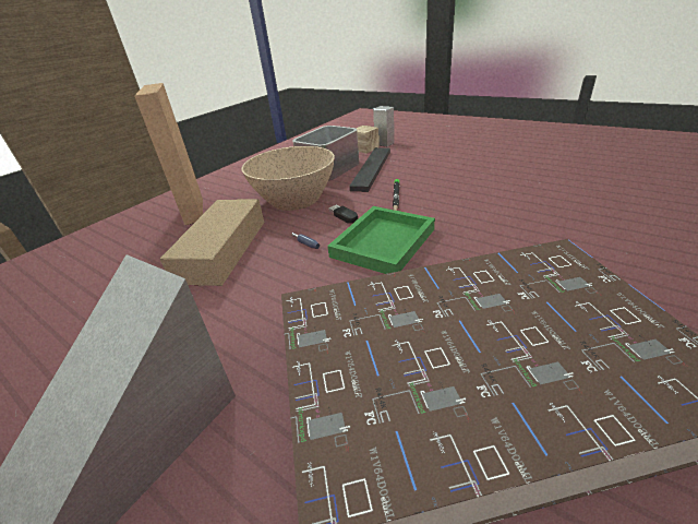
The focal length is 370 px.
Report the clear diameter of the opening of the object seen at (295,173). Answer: 11 centimetres
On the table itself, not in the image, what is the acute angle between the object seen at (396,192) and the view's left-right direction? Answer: 83°
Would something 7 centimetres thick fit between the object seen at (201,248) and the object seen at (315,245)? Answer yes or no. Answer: no
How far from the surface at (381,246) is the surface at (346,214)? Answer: 7 centimetres
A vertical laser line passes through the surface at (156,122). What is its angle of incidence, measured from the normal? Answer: 90°
